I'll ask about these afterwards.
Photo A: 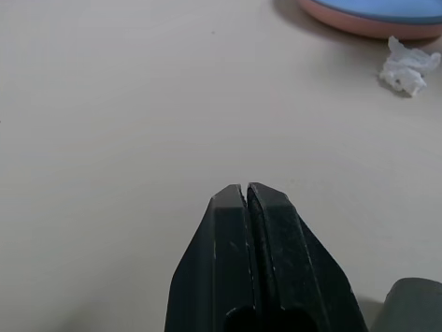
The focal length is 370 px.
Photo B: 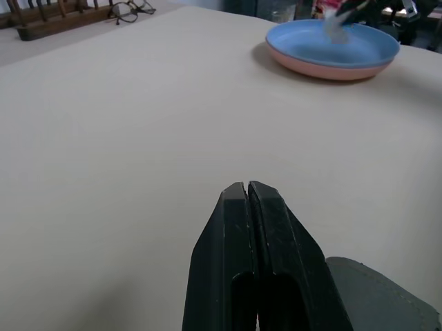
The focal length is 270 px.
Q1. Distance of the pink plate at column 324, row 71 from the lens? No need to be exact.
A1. Around 34cm

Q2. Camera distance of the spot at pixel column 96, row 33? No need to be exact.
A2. Around 48cm

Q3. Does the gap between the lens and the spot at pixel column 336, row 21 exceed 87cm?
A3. No

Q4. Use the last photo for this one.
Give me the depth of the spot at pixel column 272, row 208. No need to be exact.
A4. Around 7cm

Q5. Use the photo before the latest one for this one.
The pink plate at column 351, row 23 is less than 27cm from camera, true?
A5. No

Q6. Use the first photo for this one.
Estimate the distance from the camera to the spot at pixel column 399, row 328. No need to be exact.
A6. Around 14cm

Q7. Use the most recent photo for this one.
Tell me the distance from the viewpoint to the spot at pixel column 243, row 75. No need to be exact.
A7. Around 37cm

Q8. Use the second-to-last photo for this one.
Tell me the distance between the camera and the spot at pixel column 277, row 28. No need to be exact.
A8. Around 37cm

